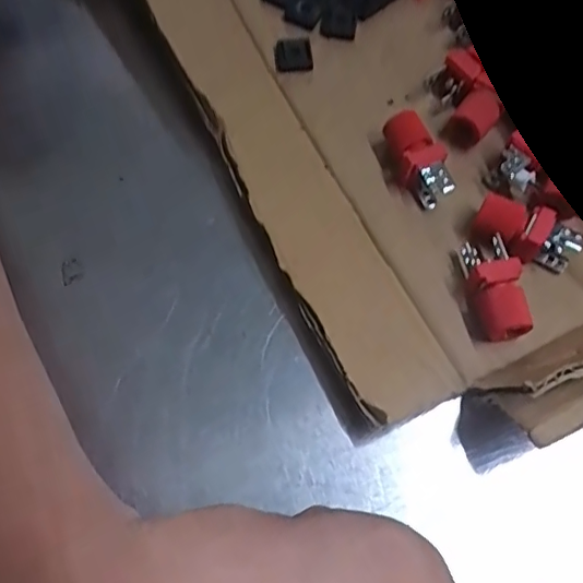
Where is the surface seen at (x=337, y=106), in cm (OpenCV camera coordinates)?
(1.7, -6.9, 22.7)

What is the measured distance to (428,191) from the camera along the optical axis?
0.21 m

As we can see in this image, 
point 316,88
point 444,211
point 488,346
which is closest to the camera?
point 488,346

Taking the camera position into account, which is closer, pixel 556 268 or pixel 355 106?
pixel 556 268

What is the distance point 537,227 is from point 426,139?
0.157ft

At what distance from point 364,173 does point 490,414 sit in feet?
0.30

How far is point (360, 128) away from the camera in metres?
0.22

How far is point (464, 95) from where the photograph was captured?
0.727 ft

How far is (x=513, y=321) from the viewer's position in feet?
0.59

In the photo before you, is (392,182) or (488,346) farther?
(392,182)

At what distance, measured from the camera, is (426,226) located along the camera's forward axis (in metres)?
0.21

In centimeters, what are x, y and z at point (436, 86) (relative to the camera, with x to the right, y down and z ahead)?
(5.5, -7.7, 22.9)

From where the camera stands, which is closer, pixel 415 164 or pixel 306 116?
pixel 415 164

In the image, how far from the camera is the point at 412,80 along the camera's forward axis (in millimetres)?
234

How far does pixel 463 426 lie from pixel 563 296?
0.181ft

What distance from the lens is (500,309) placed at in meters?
0.18

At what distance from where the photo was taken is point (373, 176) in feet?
0.71

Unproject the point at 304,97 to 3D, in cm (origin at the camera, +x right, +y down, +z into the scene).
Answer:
(0.5, -7.4, 23.2)

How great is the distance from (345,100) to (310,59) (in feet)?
0.08

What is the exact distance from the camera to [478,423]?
185 mm

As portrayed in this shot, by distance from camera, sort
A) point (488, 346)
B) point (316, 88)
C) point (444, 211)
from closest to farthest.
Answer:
point (488, 346), point (444, 211), point (316, 88)
